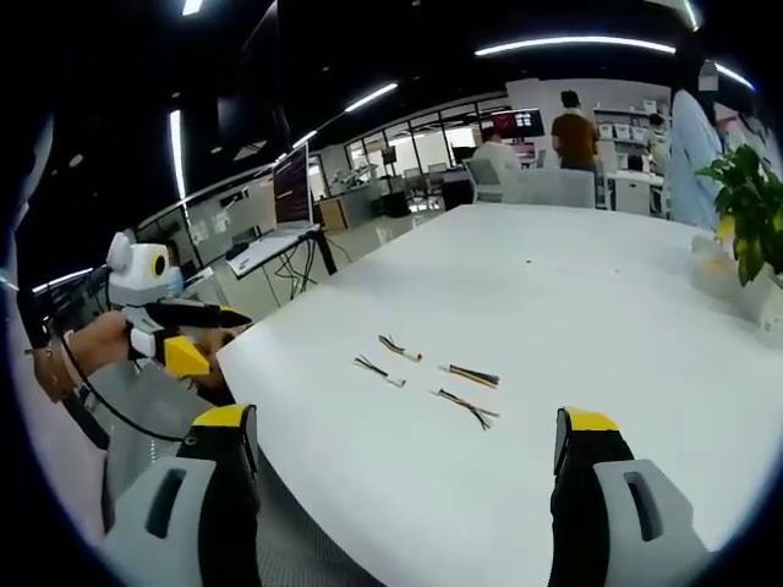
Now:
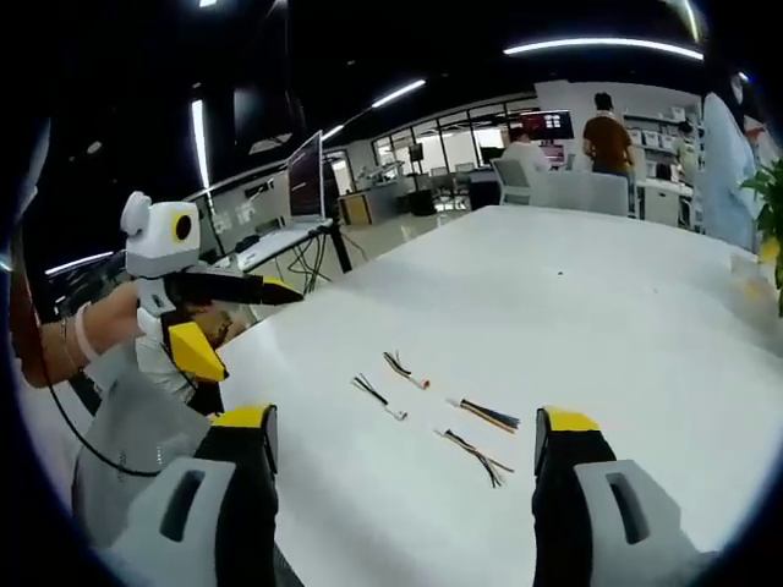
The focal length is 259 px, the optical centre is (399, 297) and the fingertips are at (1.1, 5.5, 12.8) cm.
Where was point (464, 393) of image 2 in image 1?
[451, 360]
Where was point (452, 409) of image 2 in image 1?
[443, 374]
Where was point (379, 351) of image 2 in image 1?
[375, 335]
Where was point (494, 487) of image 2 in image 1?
[484, 429]
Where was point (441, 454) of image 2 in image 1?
[435, 408]
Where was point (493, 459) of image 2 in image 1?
[482, 408]
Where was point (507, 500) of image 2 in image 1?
[496, 439]
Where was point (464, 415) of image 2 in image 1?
[454, 377]
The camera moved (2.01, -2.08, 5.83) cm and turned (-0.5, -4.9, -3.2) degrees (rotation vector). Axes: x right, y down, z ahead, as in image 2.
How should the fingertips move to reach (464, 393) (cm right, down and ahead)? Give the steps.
Match in image 1: (451, 360)
Lens distortion: too large to triangulate
Estimated depth ≈ 26.9 cm
Right of the camera ≈ 7.3 cm
Down from the camera ≈ 10.7 cm
Offset = (right, down, depth) − fingertips = (7.3, 10.7, 26.9) − (1.1, 5.5, 12.8) = (6.2, 5.2, 14.1) cm
Between the fingers? no
